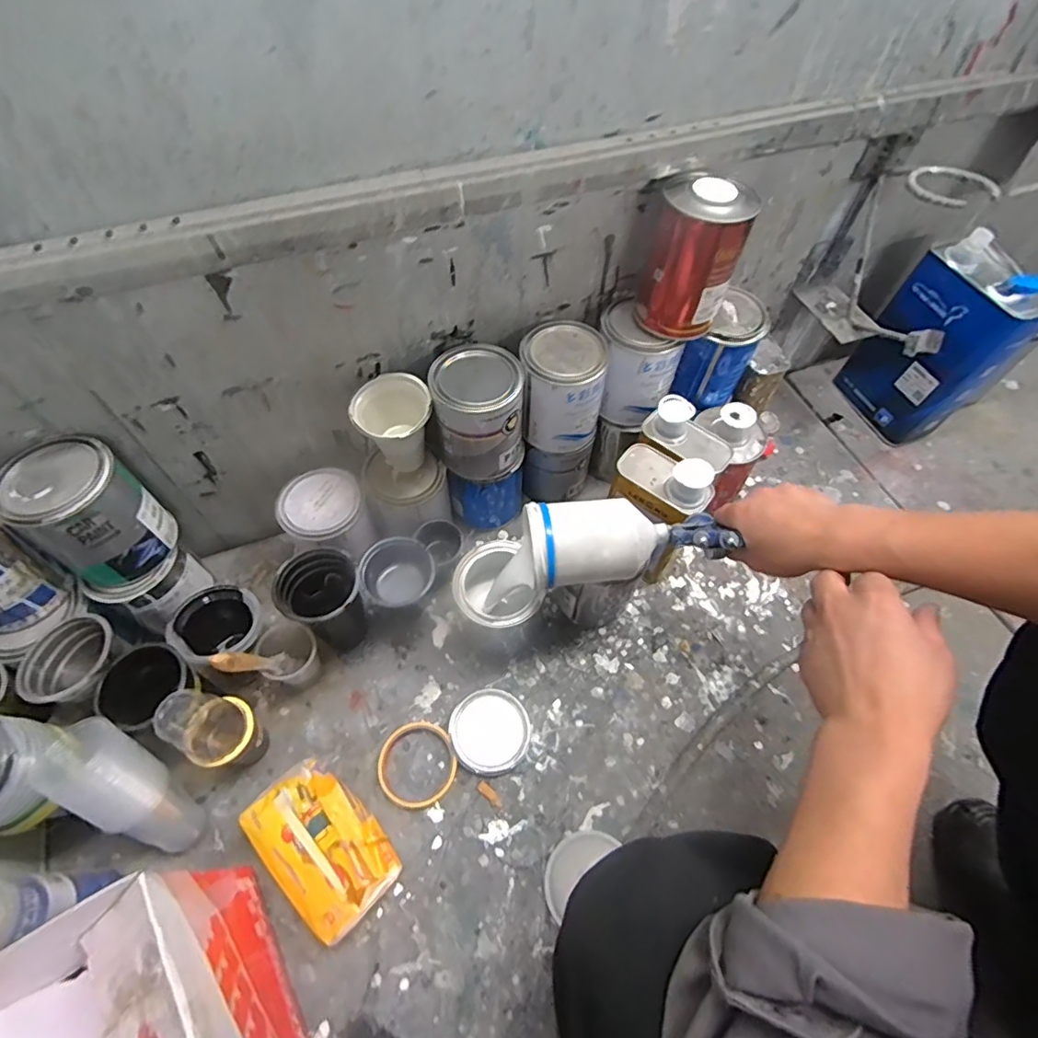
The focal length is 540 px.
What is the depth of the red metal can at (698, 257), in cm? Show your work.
Opposite edges: (718, 175), (671, 339)
Real span ≈ 19.4 cm
Span in the image = √((718 - 671)² + (339 - 175)²) = 171 px
Depth = focal length · real span / span in the image = 540 · 19.4 / 171 = 61.3 cm
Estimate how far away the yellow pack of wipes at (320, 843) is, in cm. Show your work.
Opposite edges: (274, 783), (370, 910)
Real span ≈ 16.8 cm
Span in the image = √((370 - 274)² + (910 - 783)²) = 159 px
Depth = focal length · real span / span in the image = 540 · 16.8 / 159 = 57.1 cm
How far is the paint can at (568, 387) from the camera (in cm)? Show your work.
Opposite edges: (563, 320), (563, 454)
Real span ≈ 17.2 cm
Span in the image = 454 - 320 = 134 px
Depth = focal length · real span / span in the image = 540 · 17.2 / 134 = 69.3 cm
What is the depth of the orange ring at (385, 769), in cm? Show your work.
Opposite edges: (417, 720), (417, 811)
Real span ≈ 10.6 cm
Span in the image = 811 - 720 = 91 px
Depth = focal length · real span / span in the image = 540 · 10.6 / 91 = 62.9 cm
